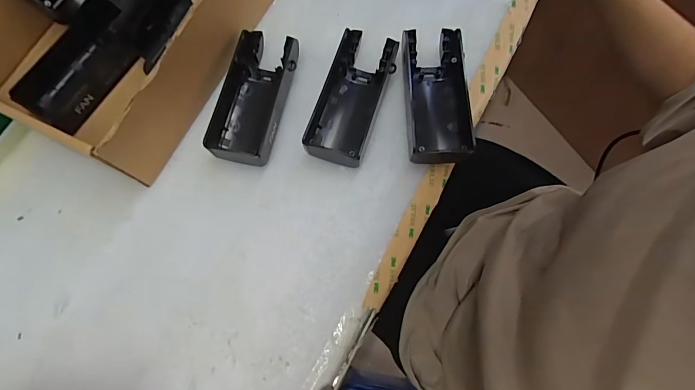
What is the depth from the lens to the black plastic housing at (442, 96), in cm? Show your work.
Edges: (442, 28), (452, 163)
True size across the line of sight ≈ 10.4 cm
Apparent size = sqrt((452 - 442)^2 + (163 - 28)^2) = 135 px
Focal length ≈ 380 px
Depth = focal length * true size / apparent size = 380 * 10.4 / 135 = 29.3 cm
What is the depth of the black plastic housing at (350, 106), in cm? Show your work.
Edges: (387, 38), (338, 164)
True size across the line of sight ≈ 10.6 cm
Apparent size = sqrt((387 - 338)^2 + (164 - 38)^2) = 135 px
Depth = focal length * true size / apparent size = 380 * 10.6 / 135 = 29.8 cm
